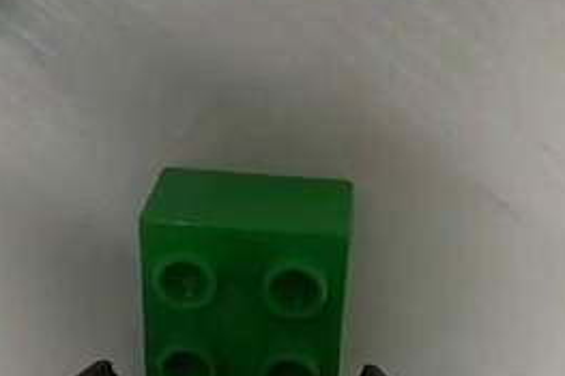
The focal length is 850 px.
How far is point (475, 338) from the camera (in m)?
0.15
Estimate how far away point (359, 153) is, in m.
0.14
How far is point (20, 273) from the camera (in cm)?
15.3
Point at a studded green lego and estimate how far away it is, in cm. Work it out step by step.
Pixel: (241, 252)
Opposite edges: (146, 349), (337, 362)
Size in pixels = √((337 − 146)² + (362 − 349)²) = 191 px
Physical size ≈ 3.0 cm
Depth = focal length × physical size / size in pixels = 850 × 3.0 / 191 = 13.4 cm
